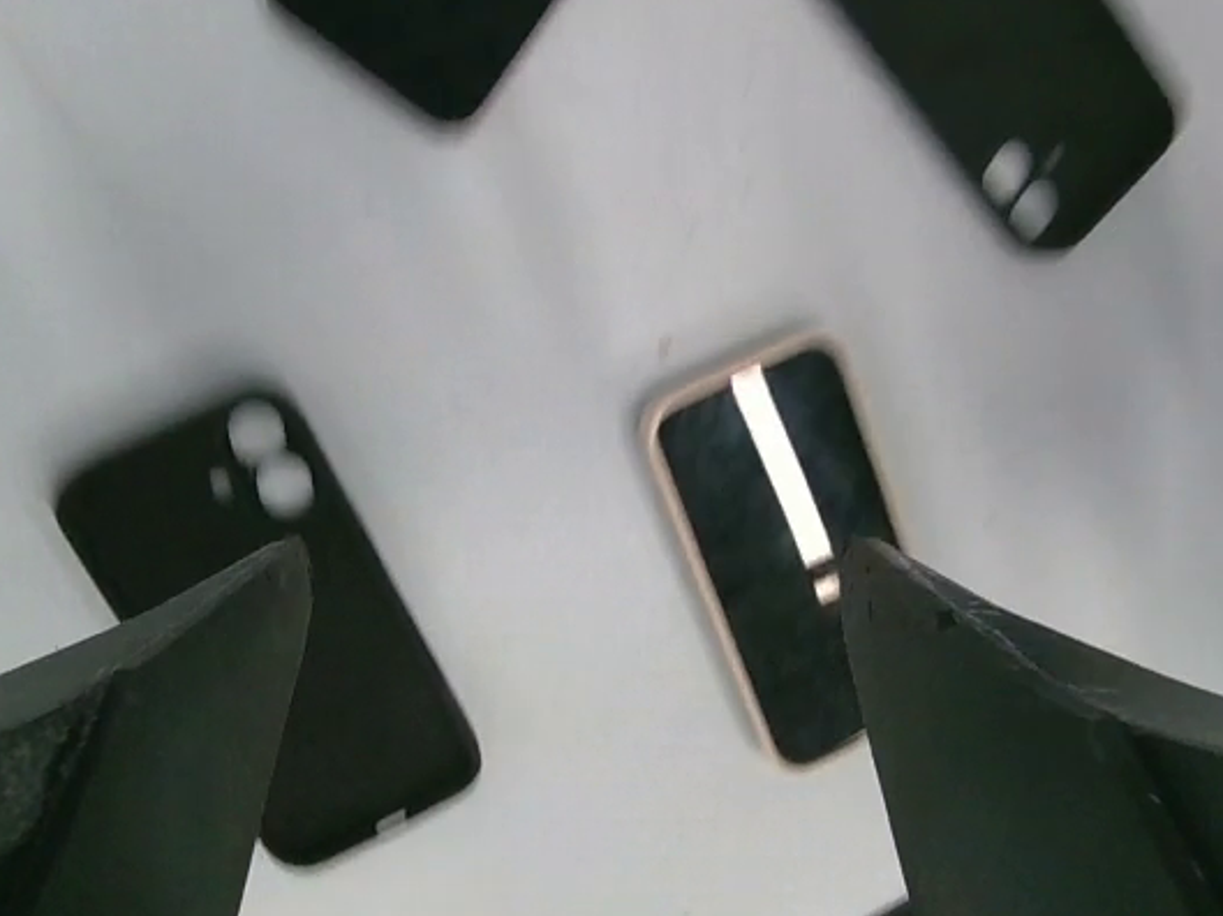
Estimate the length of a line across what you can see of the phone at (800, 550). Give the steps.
Real size: about 7.1 cm
Endpoints: (704, 589), (889, 516)
Apparent size = sqrt((889 - 704)^2 + (589 - 516)^2) = 199 px
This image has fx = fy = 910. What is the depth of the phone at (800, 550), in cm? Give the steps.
Depth = focal length * real size / apparent size = 910 * 7.1 / 199 = 32.5 cm
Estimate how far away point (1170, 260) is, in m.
0.33
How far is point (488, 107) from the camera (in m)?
0.27
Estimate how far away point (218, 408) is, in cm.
27.2
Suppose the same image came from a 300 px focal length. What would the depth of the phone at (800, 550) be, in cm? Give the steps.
Depth = focal length * real size / apparent size = 300 * 7.1 / 199 = 10.7 cm
